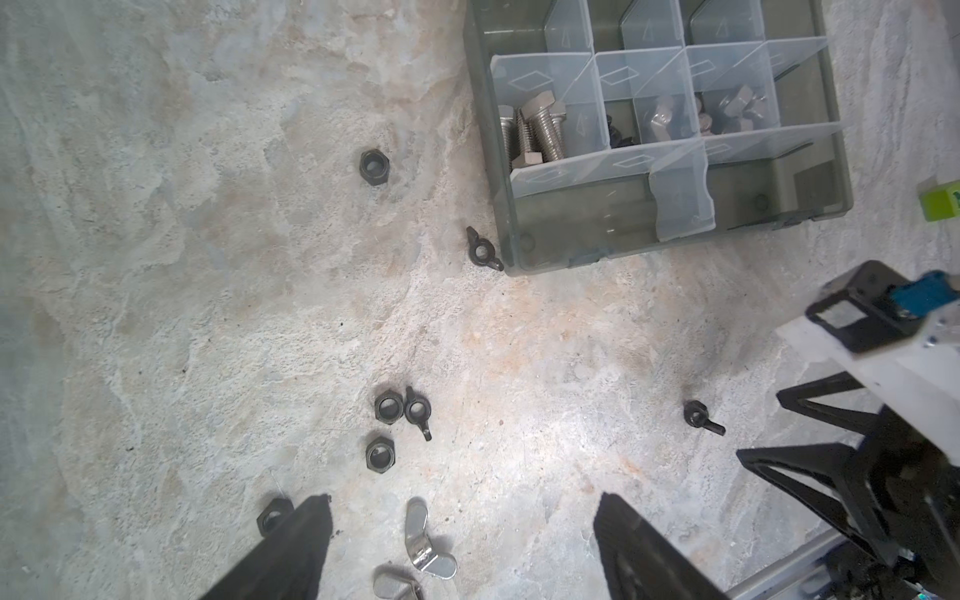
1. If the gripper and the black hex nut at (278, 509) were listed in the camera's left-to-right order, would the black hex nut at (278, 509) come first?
yes
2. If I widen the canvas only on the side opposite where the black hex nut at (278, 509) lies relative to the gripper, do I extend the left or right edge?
right
